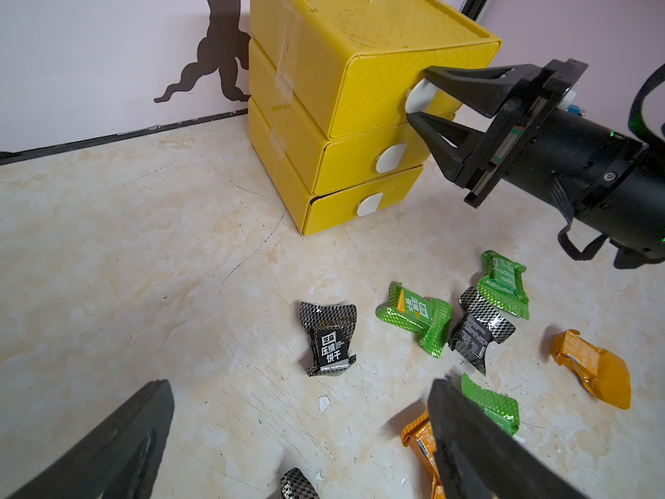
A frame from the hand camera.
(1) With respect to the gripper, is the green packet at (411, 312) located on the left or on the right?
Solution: Right.
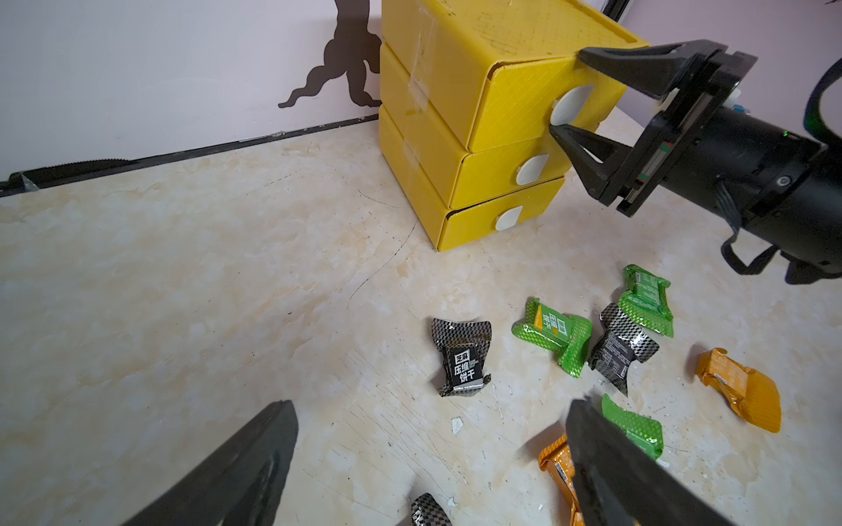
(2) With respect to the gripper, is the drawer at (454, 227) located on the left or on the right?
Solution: Right.
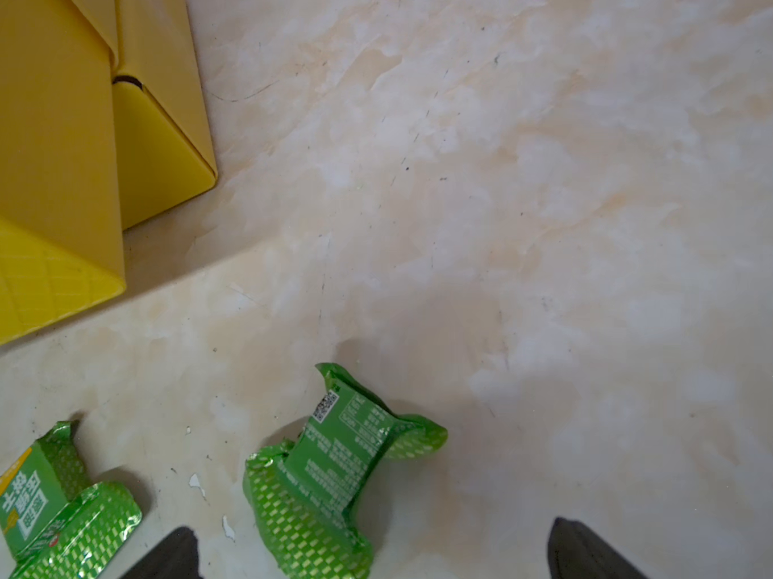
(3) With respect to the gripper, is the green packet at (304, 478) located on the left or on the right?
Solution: Left.
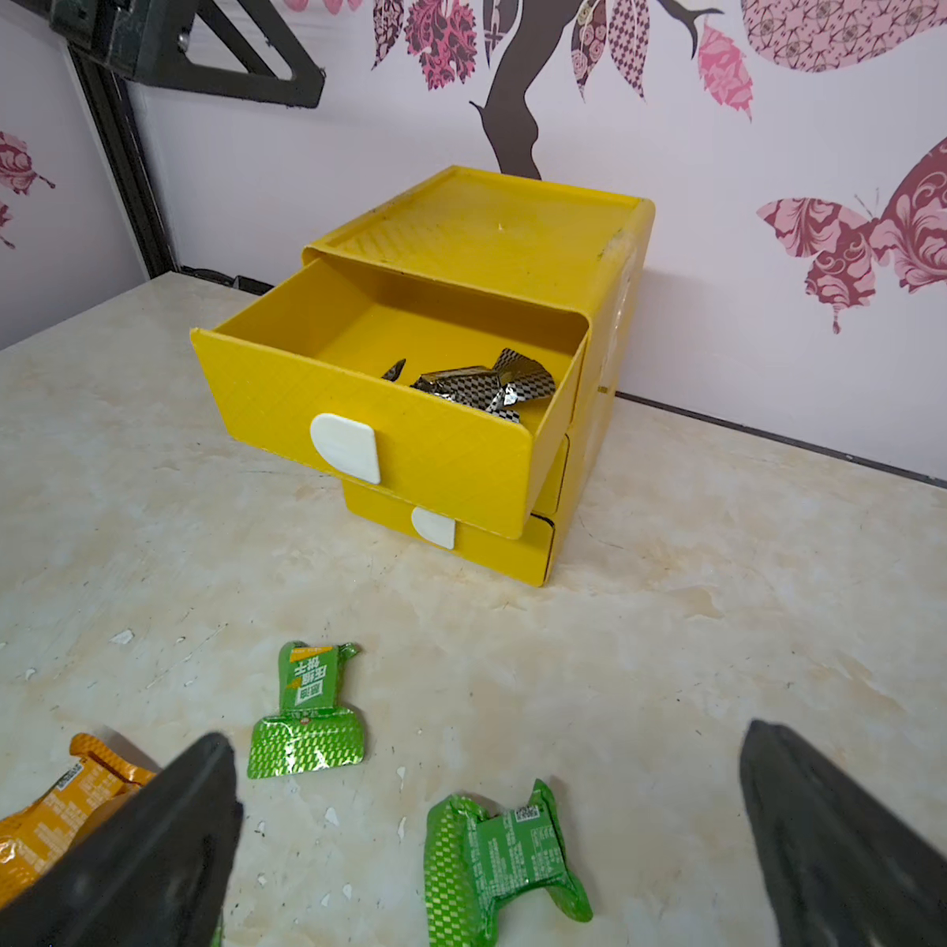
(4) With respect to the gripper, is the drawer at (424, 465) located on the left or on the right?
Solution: Left.
